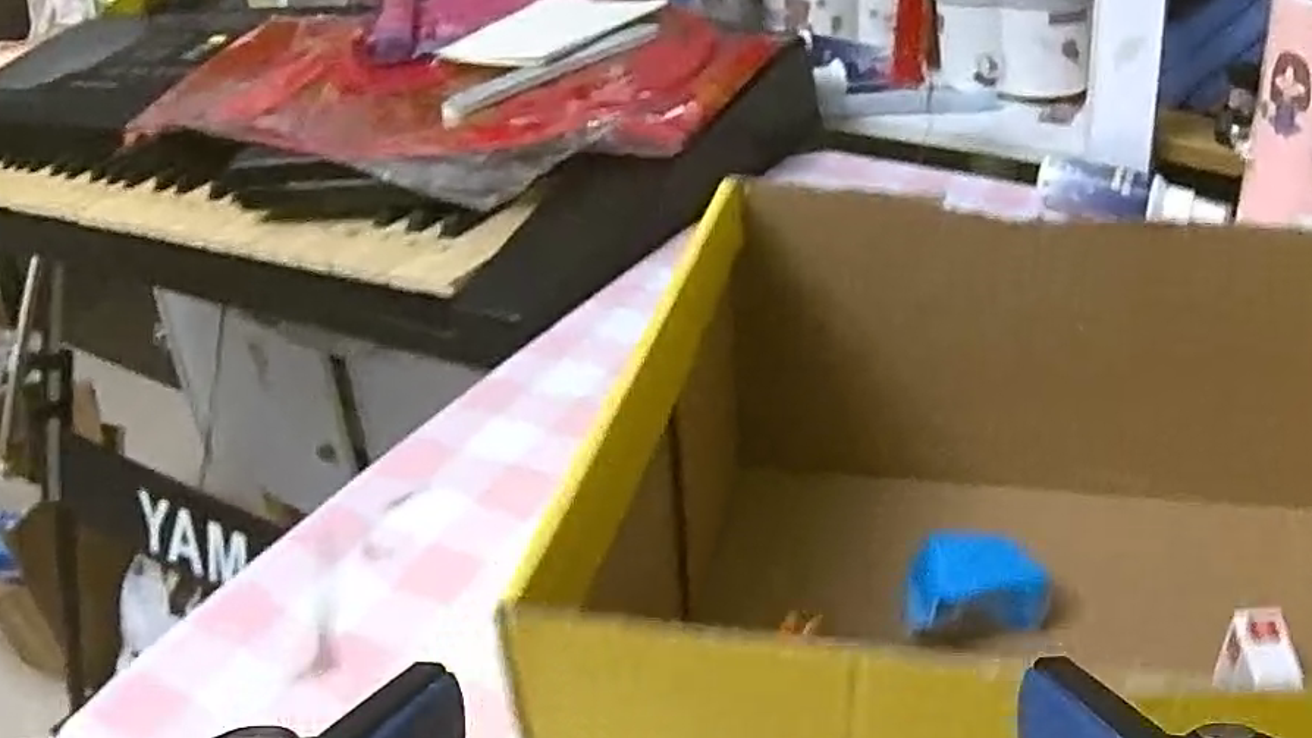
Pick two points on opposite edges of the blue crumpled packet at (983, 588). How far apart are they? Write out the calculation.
True span ≈ 4.9 cm
Opposite edges: (904, 588), (1055, 588)
Span in pixels = 1055 - 904 = 151 px
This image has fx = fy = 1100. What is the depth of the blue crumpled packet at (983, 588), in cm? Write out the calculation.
Depth = focal length · true span / span in pixels = 1100 · 4.9 / 151 = 35.7 cm
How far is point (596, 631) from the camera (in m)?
0.189
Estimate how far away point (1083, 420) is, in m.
0.388
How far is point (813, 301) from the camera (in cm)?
38.1
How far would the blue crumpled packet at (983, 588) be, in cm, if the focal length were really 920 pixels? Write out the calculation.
Depth = focal length · true span / span in pixels = 920 · 4.9 / 151 = 29.9 cm
